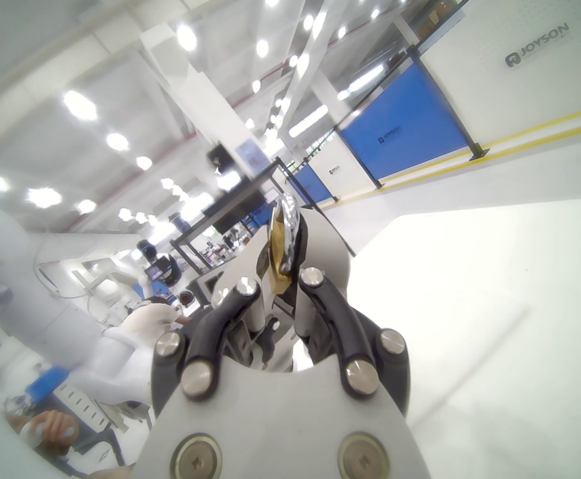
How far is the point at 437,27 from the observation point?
151.2 cm

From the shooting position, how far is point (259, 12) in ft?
8.997

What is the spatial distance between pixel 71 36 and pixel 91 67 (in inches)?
13.68

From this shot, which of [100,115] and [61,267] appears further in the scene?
[61,267]

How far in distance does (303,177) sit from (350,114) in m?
1.947

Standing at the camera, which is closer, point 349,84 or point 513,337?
point 513,337

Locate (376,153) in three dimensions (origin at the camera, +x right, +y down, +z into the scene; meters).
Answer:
(1.135, -1.007, 2.843)

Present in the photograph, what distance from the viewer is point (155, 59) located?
1970 mm

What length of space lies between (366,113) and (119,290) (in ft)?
16.735

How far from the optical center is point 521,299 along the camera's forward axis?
25.9cm

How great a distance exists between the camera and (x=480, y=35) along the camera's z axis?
4.446 ft

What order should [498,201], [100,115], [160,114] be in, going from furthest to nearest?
[160,114] → [100,115] → [498,201]

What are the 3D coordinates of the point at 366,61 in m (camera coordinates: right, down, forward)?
(1.807, -4.009, 4.994)

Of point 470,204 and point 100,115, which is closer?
point 470,204

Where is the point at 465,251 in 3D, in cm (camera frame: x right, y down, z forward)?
(32.3, 4.0, 39.2)

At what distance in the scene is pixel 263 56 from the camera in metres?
3.489

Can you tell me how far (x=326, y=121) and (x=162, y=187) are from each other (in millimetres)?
4241

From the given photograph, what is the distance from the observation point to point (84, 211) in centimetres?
393.7

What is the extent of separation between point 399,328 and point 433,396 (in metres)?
0.121

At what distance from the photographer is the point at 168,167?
4.472 m

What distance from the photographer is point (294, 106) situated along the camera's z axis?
16.207 ft

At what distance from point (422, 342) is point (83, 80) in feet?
10.644

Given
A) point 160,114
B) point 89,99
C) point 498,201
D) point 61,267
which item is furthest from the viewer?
point 61,267
